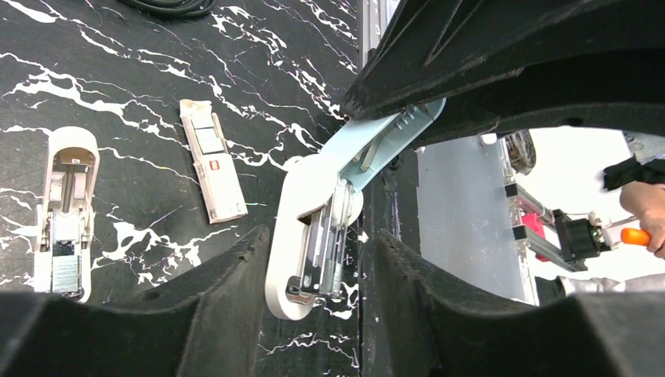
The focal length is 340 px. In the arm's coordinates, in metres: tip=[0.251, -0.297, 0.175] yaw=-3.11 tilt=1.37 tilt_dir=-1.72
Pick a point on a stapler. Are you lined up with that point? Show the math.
Stapler: at (67, 204)
Going straight down, the gripper lands at: (320, 232)
Error right in the image: about -0.084 m
Error up in the image: about 0.030 m
Image right, in the arm's axes = (cos(yaw), sin(yaw)) = (cos(-3.11), sin(-3.11)) = (-1.000, -0.032)
Image up, in the arm's axes = (-sin(yaw), cos(yaw)) = (0.032, -1.000)
Move = error right * image right + error up * image up = -0.084 * (-1.000, -0.032) + 0.030 * (0.032, -1.000) = (0.085, -0.027) m
New position = tip + move = (0.251, -0.297) + (0.085, -0.027) = (0.336, -0.324) m
Distance to move = sqrt(0.085^2 + (-0.027)^2) = 0.089 m
Lined up (within 0.02 m)? 0.089 >= 0.02, so no
